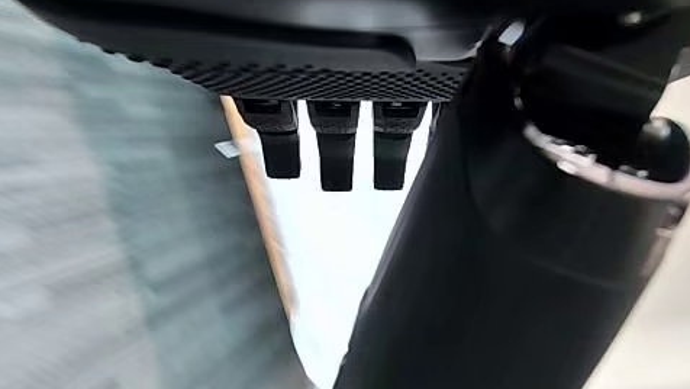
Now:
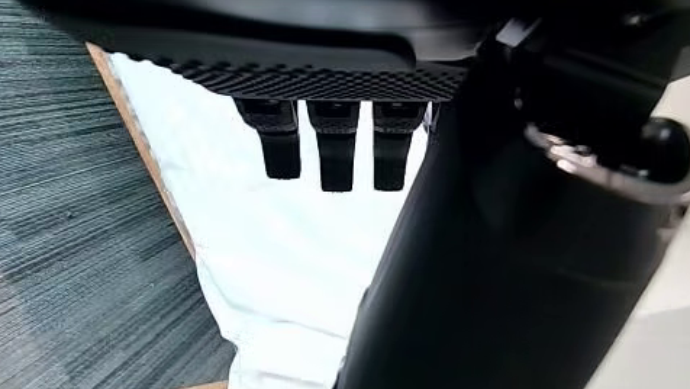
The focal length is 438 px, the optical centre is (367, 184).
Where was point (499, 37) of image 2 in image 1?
on the gripper
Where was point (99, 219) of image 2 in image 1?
[201, 281]
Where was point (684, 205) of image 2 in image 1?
on the gripper
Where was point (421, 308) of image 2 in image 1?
on the gripper
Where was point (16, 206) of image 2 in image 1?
[153, 267]
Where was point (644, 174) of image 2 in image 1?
on the gripper
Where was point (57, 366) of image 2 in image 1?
out of view
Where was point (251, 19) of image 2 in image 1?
on the gripper
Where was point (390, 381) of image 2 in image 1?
on the gripper
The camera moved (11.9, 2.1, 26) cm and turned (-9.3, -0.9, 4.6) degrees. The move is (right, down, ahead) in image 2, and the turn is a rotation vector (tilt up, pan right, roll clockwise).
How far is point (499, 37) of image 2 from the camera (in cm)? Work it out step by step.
Match in image 1: it moves with the camera, so can't triangulate
Depth ≈ 6.4 cm
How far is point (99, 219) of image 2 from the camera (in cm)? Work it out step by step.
Match in image 1: (201, 281)
Lens distortion: small
Corrected for the turn = (201, 281) rotated by (9.3, 0.9, -4.6) degrees = (218, 220)
Disparity in x = 218 - 99 = 119 px
Pixels from centre = 218 - 367 = -149 px
Depth = (focal length × move right - pixels from centre × move ahead) / disparity = (438 × 11.9 - (-149) × 26) / 119 = (5212.2 - (-3874)) / 119 = 9086.2 / 119 = 76.4 cm
